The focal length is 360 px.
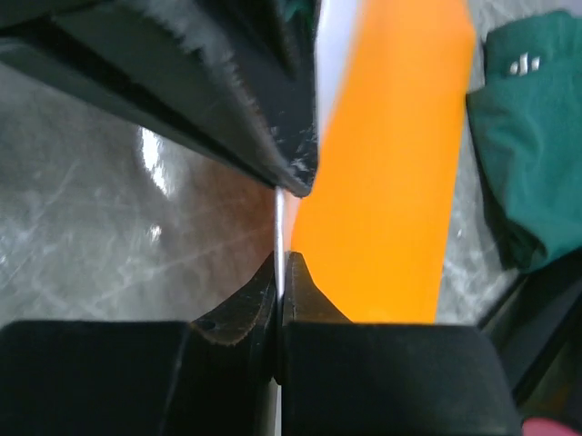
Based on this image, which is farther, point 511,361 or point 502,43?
point 502,43

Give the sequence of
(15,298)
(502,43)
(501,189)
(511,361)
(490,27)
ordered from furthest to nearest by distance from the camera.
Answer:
(490,27) → (502,43) → (501,189) → (511,361) → (15,298)

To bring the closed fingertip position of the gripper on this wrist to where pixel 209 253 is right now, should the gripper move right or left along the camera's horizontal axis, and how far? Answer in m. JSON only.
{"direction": "left", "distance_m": 0.047}

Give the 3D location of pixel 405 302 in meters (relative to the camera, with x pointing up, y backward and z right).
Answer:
(-0.067, -0.275, 0.083)

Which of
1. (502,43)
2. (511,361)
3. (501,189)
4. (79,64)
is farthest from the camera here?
(502,43)

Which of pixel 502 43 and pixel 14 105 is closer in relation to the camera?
pixel 14 105

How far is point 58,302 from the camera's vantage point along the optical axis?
0.17 metres

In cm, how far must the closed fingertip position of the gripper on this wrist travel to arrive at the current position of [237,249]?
7.7

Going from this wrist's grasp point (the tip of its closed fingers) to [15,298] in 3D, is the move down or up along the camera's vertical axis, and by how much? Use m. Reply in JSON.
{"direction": "down", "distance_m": 0.020}

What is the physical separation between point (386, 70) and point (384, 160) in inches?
2.79

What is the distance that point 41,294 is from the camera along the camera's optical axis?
17.0 centimetres

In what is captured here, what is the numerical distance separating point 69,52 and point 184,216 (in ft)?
0.47

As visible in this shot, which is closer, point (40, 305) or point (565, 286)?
point (40, 305)

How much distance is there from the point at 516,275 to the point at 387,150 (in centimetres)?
21.1

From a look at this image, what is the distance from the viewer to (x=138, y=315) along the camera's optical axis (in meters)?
0.19

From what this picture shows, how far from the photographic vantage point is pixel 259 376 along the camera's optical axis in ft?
0.20

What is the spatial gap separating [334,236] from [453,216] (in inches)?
5.54

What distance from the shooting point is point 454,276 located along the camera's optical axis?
0.32m

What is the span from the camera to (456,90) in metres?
0.33

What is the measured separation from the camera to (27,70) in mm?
67

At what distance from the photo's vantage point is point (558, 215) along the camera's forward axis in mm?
319

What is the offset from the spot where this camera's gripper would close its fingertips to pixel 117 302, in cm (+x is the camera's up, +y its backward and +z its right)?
(-2.6, -3.6, -8.9)

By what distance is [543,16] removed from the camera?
13.39 inches

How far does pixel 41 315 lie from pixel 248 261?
0.355ft

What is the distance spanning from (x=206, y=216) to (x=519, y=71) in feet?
1.06

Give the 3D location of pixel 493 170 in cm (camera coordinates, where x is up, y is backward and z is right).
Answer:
(4.2, -32.6, 17.9)

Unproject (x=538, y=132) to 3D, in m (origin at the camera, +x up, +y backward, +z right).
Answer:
(0.076, -0.321, 0.219)
